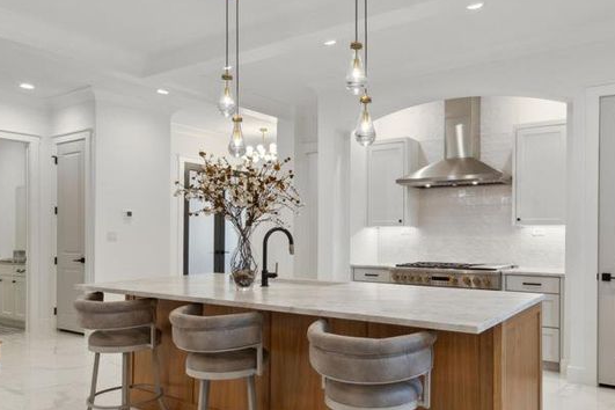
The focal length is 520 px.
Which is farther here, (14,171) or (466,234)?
(14,171)

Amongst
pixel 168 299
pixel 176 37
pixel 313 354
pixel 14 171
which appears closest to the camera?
pixel 313 354

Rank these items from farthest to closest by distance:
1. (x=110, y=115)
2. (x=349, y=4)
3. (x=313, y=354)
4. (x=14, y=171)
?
(x=14, y=171) → (x=110, y=115) → (x=349, y=4) → (x=313, y=354)

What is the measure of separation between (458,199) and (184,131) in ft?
13.8

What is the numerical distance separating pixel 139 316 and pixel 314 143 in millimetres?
4098

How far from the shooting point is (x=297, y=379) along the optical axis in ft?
8.87

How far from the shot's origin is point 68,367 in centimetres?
478

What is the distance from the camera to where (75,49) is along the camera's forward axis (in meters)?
4.80

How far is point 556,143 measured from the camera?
14.2 feet

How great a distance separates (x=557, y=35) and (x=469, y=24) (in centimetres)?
73

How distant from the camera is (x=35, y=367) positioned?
189 inches

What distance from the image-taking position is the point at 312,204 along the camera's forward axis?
22.6 ft

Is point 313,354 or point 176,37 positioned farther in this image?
point 176,37

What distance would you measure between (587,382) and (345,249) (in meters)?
2.64

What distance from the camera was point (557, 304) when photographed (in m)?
4.07

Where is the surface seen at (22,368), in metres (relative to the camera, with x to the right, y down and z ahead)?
(-2.45, 1.45, 4.78)

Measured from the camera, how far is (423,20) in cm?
382

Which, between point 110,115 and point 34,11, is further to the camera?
point 110,115

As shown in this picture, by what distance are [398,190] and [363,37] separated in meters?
1.80

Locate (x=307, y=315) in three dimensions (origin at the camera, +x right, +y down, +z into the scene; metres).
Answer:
(0.01, 0.57, 2.61)

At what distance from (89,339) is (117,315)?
270 mm

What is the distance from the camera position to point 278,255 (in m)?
7.10

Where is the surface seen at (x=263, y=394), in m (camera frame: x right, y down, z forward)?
(-0.24, 1.06, 2.86)
